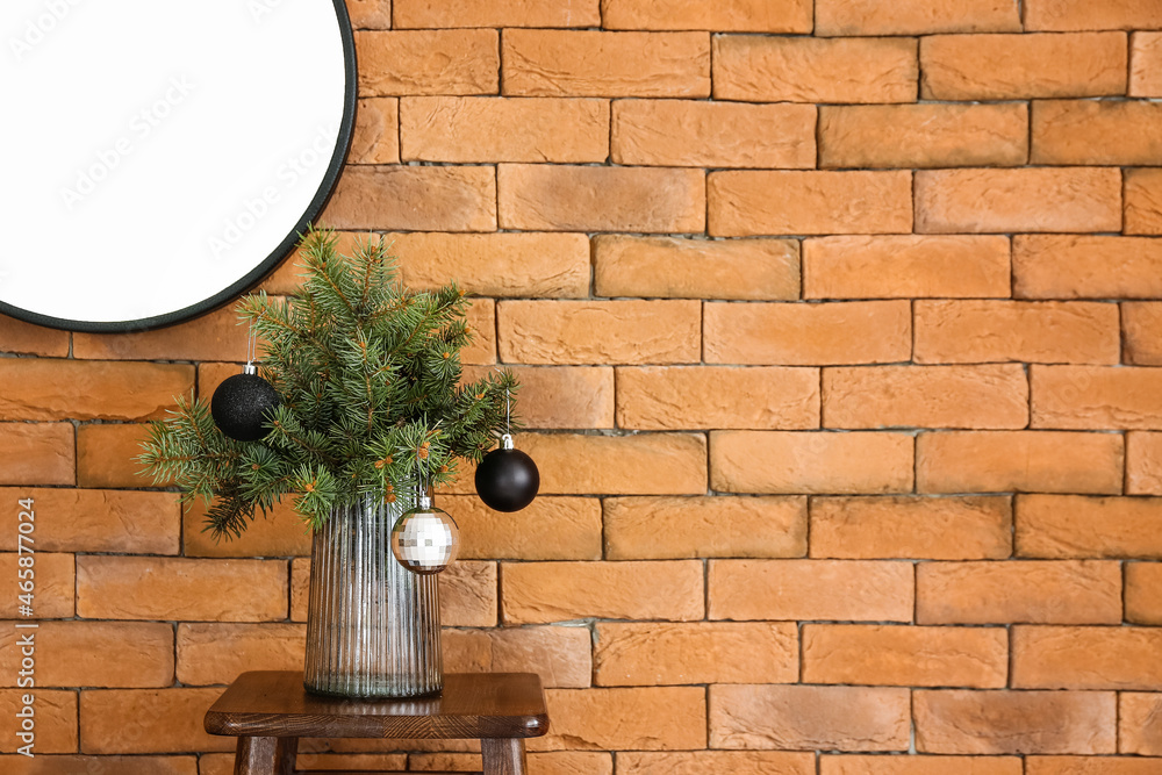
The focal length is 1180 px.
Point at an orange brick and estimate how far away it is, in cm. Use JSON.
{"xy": [614, 464], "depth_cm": 134.6}
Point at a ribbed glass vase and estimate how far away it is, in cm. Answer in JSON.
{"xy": [368, 610], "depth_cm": 112.7}
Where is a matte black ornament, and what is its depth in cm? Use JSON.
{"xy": [507, 478], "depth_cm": 111.7}
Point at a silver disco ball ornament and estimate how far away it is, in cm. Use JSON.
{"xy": [425, 538], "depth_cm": 106.7}
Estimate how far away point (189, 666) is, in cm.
133.6
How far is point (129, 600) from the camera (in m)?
1.333
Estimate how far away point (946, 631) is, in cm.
134.6
